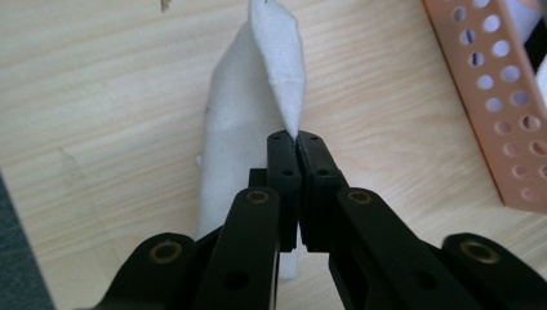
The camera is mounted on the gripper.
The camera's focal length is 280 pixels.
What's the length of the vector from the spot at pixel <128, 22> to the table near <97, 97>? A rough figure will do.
5 centimetres
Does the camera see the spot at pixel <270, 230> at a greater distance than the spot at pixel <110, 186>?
Nope
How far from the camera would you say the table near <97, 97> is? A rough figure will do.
16 centimetres
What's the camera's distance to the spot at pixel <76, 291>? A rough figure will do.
15 centimetres
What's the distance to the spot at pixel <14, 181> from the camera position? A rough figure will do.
15 centimetres
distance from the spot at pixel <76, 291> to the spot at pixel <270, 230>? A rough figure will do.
14 centimetres
